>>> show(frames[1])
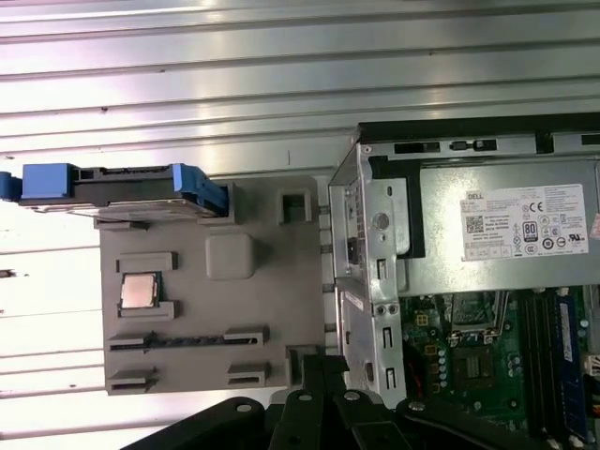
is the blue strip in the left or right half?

left

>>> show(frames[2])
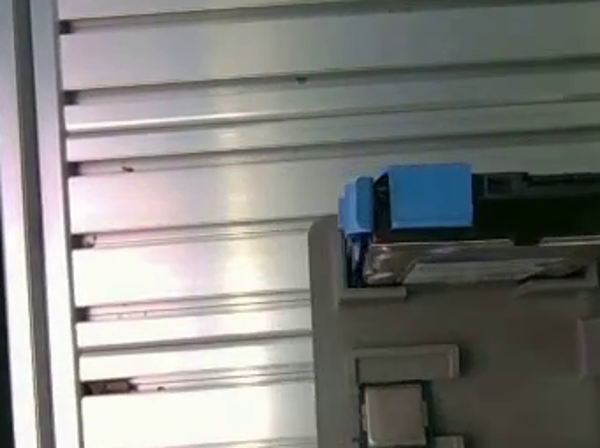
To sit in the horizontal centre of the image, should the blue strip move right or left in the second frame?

left

